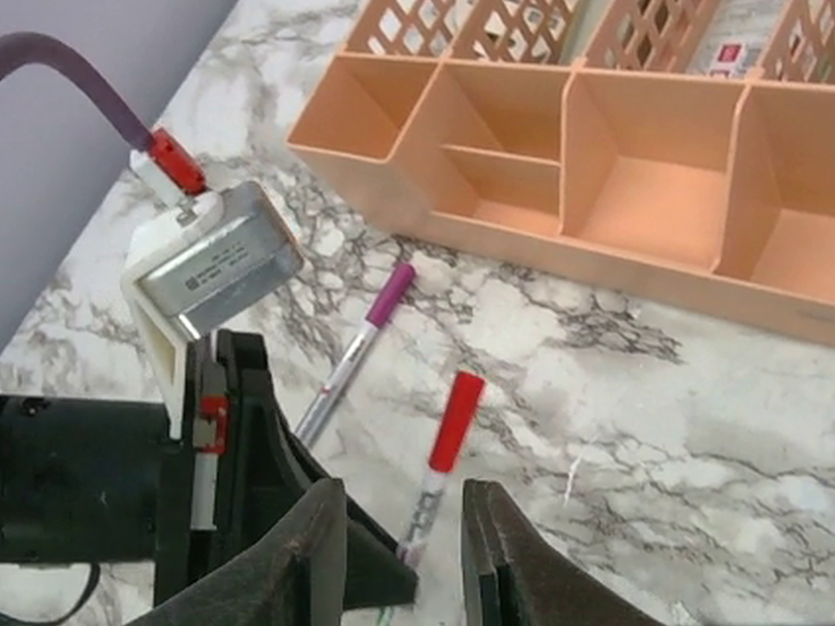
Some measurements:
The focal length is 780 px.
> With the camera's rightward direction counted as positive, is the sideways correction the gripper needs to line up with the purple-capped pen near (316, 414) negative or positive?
negative
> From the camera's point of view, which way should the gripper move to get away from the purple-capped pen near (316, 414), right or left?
right
